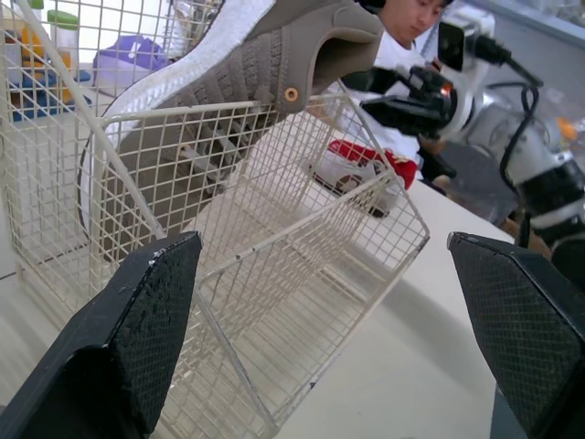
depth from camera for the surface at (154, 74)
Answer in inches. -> 8.5 in.
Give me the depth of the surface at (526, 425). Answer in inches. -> 2.6 in.
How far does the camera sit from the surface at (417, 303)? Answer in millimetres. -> 429 mm.
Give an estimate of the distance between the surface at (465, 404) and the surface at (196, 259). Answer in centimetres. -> 34.8 cm.
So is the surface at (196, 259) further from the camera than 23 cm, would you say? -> No.
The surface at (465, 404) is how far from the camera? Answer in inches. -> 13.3 in.
